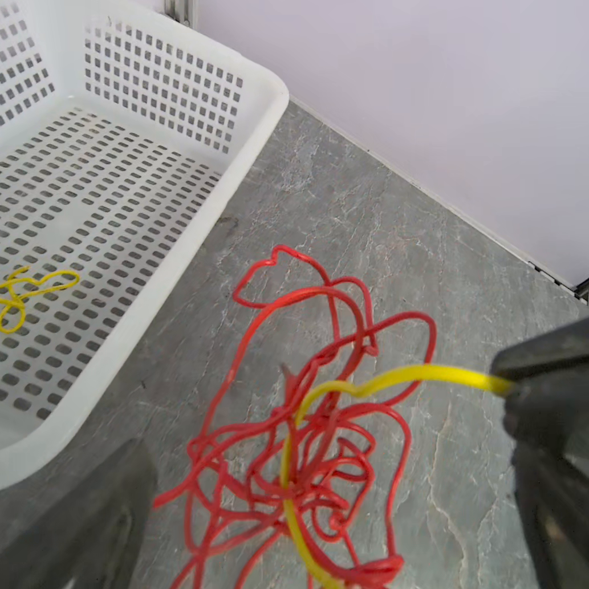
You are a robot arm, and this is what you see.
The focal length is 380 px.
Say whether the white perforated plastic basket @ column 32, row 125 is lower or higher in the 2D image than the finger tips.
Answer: Higher.
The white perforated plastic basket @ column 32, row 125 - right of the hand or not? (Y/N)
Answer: N.
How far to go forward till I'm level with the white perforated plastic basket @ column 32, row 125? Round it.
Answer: 0.32 metres.
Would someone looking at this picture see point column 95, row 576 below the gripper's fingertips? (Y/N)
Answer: Y.
